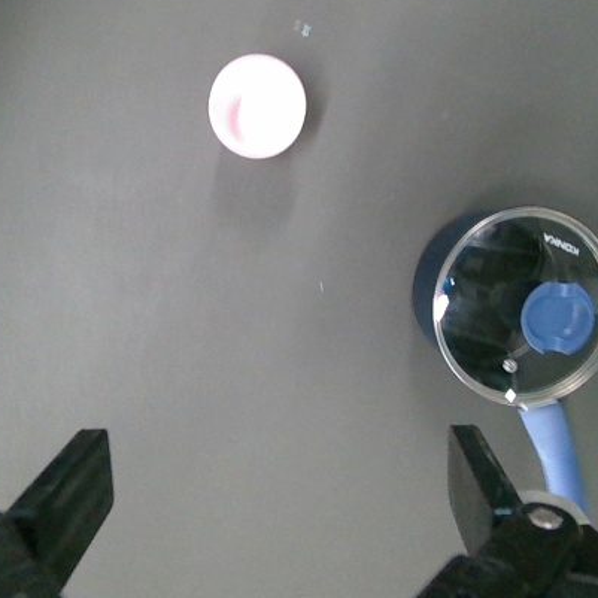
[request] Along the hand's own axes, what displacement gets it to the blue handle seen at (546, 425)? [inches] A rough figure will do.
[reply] Right by 8 inches, down by 5 inches, forward by 13 inches.
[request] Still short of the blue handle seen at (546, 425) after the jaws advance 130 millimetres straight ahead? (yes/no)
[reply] Yes.
